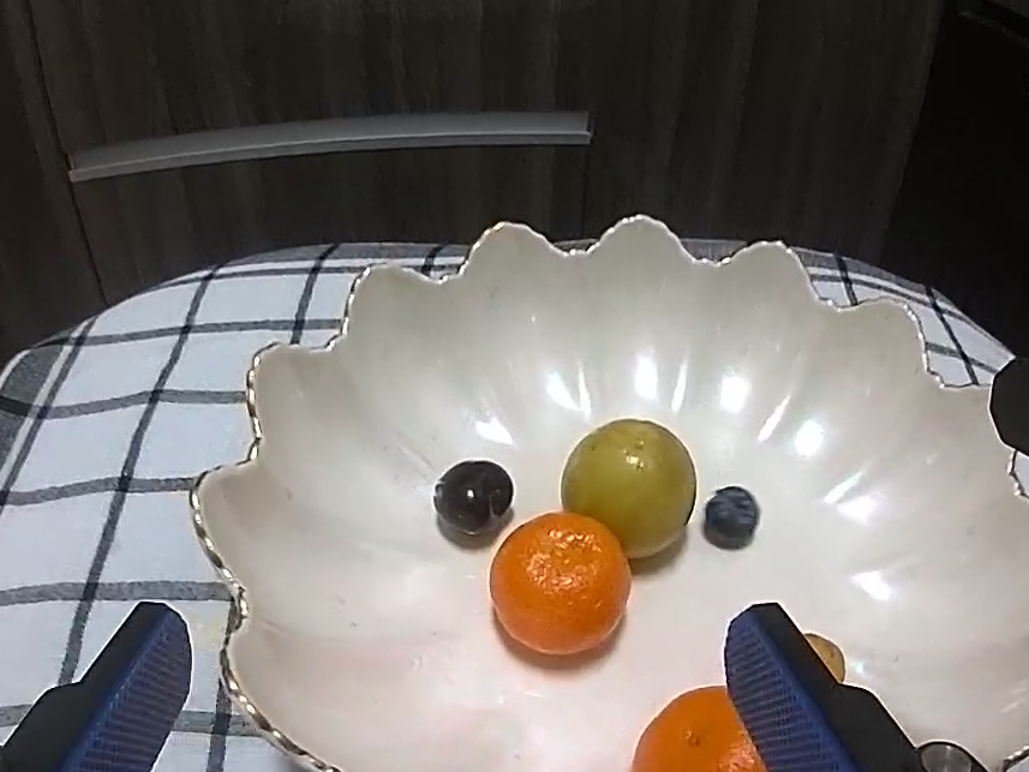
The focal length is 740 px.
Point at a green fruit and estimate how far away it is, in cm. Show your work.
Pixel: (629, 485)
Opposite edges: (580, 442), (687, 524)
Span in the image = sqrt((687 - 580)**2 + (524 - 442)**2) = 135 px
Actual span ~ 4.6 cm
Distance = focal length * actual span / span in the image = 740 * 4.6 / 135 = 25.2 cm
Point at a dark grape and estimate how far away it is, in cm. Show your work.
Pixel: (470, 503)
Opposite edges: (473, 460), (473, 545)
Span in the image = 545 - 460 = 85 px
Actual span ~ 3.0 cm
Distance = focal length * actual span / span in the image = 740 * 3.0 / 85 = 26.1 cm
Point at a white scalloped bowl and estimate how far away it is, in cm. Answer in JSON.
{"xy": [827, 435], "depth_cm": 27.7}
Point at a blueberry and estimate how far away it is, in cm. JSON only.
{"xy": [734, 515], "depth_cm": 25.2}
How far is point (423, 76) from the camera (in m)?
0.695
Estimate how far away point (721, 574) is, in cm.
24.9
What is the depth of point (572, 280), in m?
0.311
